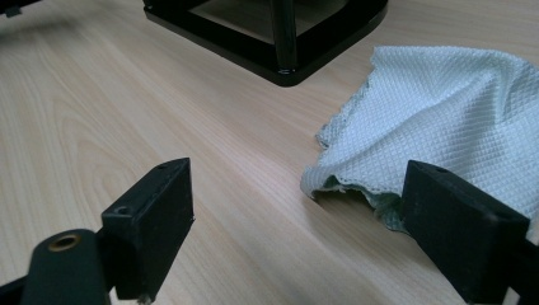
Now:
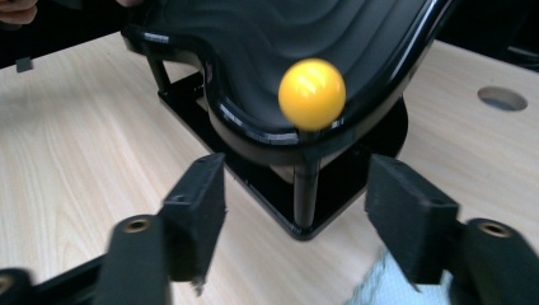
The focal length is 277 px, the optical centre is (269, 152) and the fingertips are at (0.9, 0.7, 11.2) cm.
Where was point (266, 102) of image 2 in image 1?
out of view
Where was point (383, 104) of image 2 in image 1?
out of view
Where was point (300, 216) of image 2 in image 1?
[283, 57]
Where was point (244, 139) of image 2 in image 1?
out of view
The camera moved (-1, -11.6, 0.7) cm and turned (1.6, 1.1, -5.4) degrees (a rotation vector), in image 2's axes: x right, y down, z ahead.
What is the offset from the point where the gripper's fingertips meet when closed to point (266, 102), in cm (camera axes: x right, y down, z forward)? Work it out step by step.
Same point in image 1: out of view, so can't triangulate
Depth by eye ≈ 18.1 cm
Right of the camera = (x − centre x) × depth ÷ focal length = (266 − 269) × 18.1 ÷ 277 = -0.2 cm
Down from the camera = (y − centre y) × depth ÷ focal length = (102 − 152) × 18.1 ÷ 277 = -3.3 cm
From the fingertips = (right, down, depth) − fingertips = (-0.2, -3.3, 18.1) − (0.9, 0.7, 11.2) = (-1.1, -4.0, 6.9) cm
Would the fingertips close on that exact spot? no
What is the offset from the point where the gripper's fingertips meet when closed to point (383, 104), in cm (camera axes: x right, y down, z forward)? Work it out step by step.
Same point in image 1: out of view, so can't triangulate
Depth by eye ≈ 14.6 cm
Right of the camera = (x − centre x) × depth ÷ focal length = (383 − 269) × 14.6 ÷ 277 = 6.0 cm
Down from the camera = (y − centre y) × depth ÷ focal length = (104 − 152) × 14.6 ÷ 277 = -2.5 cm
From the fingertips = (right, down, depth) − fingertips = (6.0, -2.5, 14.6) − (0.9, 0.7, 11.2) = (5.1, -3.2, 3.4) cm
Would the fingertips close on that exact spot? no
